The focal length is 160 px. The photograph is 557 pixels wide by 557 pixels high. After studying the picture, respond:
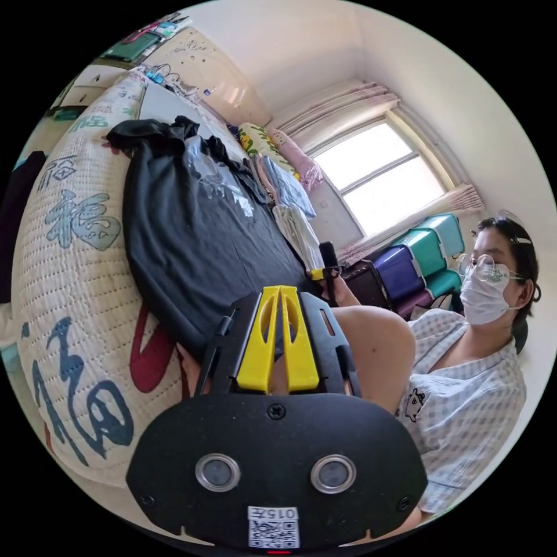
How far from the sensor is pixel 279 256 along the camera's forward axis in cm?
46.6

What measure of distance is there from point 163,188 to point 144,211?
7.6 cm

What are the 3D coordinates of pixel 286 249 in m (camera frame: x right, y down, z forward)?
(0.019, -0.124, 0.573)

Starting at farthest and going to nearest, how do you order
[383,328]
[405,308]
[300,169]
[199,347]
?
[300,169] → [405,308] → [383,328] → [199,347]

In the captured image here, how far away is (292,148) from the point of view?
1.53m

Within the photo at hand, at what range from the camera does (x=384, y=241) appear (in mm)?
1683

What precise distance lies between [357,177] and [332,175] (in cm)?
40.1

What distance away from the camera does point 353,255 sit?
1.82 m

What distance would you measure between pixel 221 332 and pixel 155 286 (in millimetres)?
97

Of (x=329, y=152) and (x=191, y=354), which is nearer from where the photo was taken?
(x=191, y=354)

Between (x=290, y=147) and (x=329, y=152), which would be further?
(x=329, y=152)

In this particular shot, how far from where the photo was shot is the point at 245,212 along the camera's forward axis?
0.43 metres

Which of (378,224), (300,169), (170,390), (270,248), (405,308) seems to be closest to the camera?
(170,390)

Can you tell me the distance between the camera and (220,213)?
0.30 metres

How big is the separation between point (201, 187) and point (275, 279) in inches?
10.31

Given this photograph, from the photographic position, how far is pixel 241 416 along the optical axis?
4.3cm

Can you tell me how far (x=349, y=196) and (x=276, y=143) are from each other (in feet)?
4.21

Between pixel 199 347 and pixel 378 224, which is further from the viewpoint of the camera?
pixel 378 224

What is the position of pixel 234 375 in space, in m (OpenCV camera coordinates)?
(-0.020, 0.039, 0.062)

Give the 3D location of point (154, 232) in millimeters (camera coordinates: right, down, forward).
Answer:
(-143, -58, 145)

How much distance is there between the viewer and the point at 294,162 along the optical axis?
154.0 centimetres

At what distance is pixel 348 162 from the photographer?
2.01 metres

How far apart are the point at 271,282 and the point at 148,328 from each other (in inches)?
9.98
